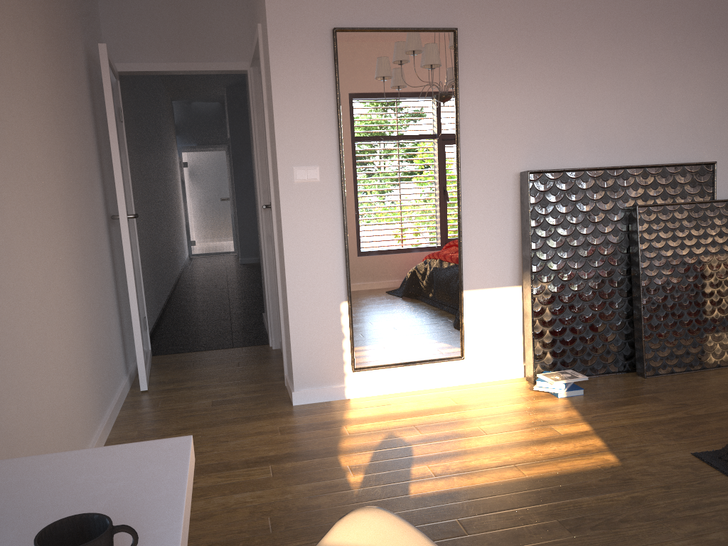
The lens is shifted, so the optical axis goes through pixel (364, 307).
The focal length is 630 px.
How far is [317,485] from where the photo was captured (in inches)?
102

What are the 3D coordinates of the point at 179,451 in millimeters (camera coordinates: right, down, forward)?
(-328, 256, 1119)

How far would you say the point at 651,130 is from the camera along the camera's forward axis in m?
3.78

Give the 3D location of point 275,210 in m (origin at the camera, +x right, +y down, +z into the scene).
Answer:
(-0.52, -0.57, 3.70)

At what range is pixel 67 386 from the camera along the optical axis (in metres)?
2.63

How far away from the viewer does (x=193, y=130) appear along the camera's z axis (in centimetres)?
1197

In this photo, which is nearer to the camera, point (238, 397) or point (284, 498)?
point (284, 498)

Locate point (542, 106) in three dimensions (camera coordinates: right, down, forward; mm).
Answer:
(1025, -1150, 3607)

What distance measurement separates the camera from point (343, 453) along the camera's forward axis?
289 cm

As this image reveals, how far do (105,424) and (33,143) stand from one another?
1.45 metres

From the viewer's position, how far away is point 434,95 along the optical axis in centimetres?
344

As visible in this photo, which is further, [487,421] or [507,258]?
[507,258]

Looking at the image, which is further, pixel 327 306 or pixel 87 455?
pixel 327 306

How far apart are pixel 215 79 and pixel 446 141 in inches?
282

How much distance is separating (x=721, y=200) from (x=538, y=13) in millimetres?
1562

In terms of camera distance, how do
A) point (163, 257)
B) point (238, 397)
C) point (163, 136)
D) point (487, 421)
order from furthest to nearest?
point (163, 136)
point (163, 257)
point (238, 397)
point (487, 421)

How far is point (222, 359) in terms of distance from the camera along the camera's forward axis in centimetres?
465

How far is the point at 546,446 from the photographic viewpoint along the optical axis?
2855mm

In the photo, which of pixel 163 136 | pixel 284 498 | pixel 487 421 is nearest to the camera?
pixel 284 498

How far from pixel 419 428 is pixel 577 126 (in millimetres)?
1995

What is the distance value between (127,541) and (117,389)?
3.11 m

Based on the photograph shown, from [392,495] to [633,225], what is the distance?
2.28m

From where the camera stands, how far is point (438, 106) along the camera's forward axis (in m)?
3.46
